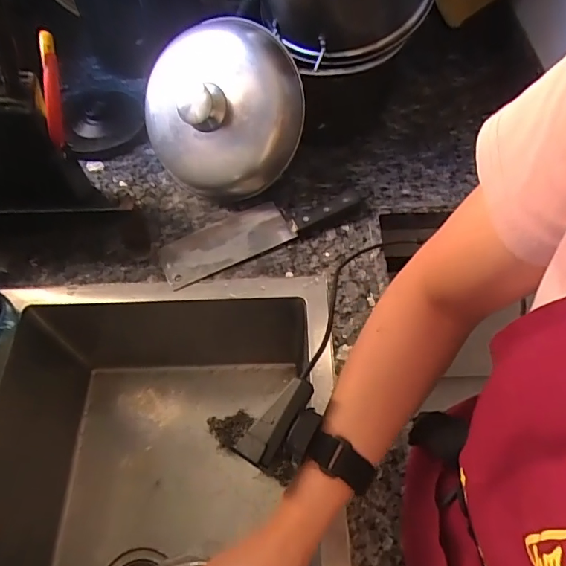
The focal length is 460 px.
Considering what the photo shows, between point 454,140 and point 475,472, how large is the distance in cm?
56.9

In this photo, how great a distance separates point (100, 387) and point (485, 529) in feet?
2.033

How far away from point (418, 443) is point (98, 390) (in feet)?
1.729

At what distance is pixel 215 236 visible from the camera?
0.603 meters

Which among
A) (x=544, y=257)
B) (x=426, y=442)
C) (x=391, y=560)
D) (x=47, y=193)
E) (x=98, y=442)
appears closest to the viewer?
(x=544, y=257)

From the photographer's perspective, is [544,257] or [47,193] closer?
[544,257]

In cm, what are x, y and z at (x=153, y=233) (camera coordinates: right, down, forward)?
(-17.2, -6.6, 61.0)

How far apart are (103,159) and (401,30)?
1.478 ft

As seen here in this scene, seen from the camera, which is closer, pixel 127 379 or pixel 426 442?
pixel 426 442

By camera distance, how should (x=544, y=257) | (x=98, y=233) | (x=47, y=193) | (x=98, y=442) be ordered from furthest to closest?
(x=98, y=442)
(x=98, y=233)
(x=47, y=193)
(x=544, y=257)

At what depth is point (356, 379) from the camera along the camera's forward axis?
14.05 inches

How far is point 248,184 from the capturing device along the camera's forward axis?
0.609m

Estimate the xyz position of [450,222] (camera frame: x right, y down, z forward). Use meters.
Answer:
(0.121, -0.044, 0.333)

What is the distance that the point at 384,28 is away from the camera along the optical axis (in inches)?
24.51

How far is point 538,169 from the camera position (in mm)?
240

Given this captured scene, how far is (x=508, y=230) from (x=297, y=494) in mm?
230

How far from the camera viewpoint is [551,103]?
0.781ft

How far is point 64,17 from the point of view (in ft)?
2.714

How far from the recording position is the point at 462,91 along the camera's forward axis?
742 mm

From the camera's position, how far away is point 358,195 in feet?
2.042

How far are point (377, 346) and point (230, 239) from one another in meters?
0.302

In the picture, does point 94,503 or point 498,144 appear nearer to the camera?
point 498,144

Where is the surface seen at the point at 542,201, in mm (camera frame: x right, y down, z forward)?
(135, -42, 239)
